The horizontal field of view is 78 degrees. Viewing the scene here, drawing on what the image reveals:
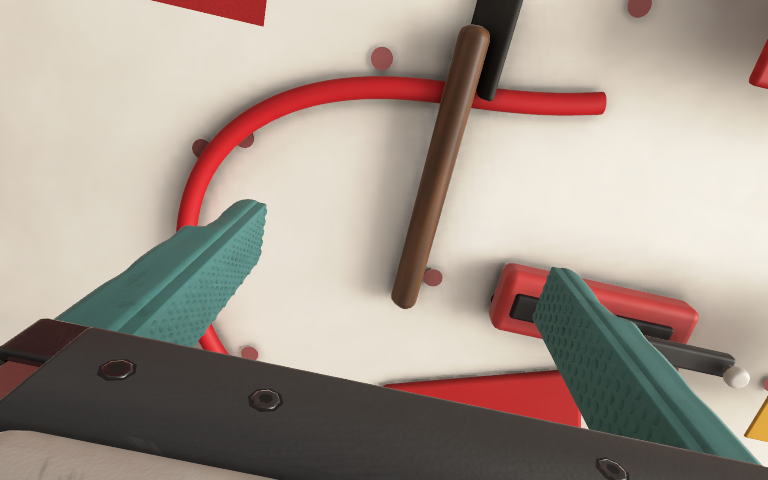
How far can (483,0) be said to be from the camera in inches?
12.80

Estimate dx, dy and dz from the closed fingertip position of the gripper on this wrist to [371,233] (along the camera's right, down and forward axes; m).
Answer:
(-0.018, -0.014, 0.208)

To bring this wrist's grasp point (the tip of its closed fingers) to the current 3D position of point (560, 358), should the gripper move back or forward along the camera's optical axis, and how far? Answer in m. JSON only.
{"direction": "back", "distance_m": 0.026}

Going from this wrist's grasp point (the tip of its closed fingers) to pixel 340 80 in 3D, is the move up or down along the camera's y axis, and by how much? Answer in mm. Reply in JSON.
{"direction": "up", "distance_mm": 123}

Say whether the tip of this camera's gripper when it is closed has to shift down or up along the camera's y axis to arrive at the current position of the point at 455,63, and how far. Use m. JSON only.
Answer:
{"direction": "up", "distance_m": 0.128}

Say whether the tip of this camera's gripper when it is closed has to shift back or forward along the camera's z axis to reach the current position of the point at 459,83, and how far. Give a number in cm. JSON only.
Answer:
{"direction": "forward", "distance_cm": 13.6}

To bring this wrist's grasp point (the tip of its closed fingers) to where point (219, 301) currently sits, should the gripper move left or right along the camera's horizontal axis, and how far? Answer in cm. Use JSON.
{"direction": "left", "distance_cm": 5.7}

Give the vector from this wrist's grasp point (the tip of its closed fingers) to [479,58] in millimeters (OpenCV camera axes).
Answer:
(56, -129, 130)

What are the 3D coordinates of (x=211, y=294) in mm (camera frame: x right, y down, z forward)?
(-48, 15, 132)

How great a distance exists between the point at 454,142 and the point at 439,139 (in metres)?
0.011

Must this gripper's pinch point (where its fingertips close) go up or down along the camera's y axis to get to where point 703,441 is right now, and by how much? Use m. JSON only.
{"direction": "down", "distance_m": 0.032}

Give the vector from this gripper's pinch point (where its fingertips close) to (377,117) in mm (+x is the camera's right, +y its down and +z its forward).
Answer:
(-13, -102, 175)

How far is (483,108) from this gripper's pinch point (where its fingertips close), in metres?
0.200

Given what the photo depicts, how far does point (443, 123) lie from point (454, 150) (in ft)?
0.068

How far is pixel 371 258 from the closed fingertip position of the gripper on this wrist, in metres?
0.216

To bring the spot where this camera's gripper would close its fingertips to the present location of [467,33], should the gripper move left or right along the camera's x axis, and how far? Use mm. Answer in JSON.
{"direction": "right", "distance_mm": 47}

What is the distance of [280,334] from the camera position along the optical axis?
43.0cm

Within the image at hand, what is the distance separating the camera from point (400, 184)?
0.378 m

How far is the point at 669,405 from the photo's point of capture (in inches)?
4.25

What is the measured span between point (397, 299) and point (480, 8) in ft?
0.736
